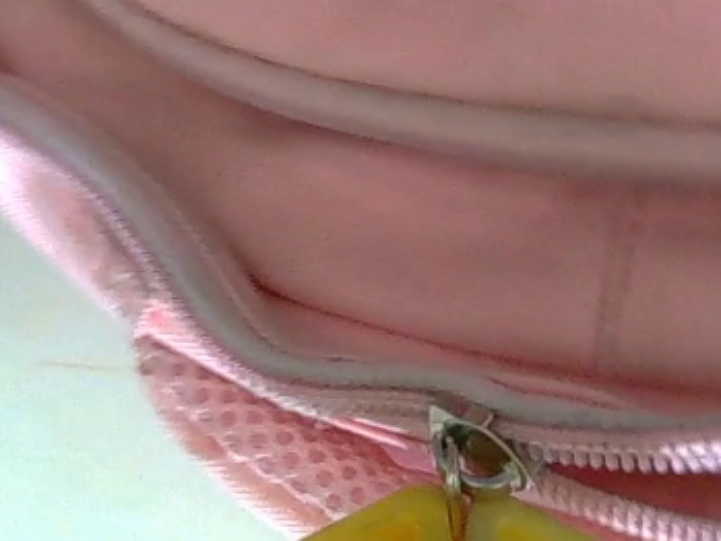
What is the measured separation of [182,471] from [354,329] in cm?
5.5

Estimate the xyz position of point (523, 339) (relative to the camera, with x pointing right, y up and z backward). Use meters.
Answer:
(0.028, -0.012, -0.137)

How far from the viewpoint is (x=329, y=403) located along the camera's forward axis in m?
0.135

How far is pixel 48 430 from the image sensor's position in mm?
184

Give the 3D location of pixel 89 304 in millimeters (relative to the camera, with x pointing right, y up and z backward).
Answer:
(-57, -7, -178)

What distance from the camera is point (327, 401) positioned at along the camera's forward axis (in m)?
0.135

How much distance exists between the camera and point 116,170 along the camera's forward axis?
0.496 ft

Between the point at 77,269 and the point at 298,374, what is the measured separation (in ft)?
0.190

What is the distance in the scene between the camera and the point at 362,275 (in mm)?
146

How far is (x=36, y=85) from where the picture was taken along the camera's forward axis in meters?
0.169

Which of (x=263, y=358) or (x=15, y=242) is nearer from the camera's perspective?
(x=263, y=358)

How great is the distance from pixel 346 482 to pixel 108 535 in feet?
0.227

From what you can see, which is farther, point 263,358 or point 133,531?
point 133,531

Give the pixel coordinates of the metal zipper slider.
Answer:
(480, 455)

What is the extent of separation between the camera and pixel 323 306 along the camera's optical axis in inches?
5.92

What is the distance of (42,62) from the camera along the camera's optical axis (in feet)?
0.560

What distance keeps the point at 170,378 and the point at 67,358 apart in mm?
41
